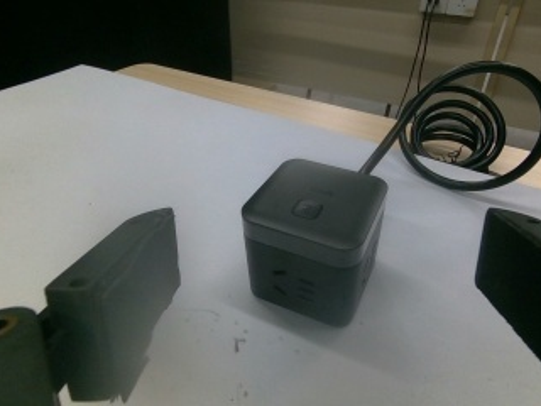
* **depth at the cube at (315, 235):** 16 centimeters
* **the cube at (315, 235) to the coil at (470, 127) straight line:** 25 centimeters
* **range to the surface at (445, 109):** 33 centimeters
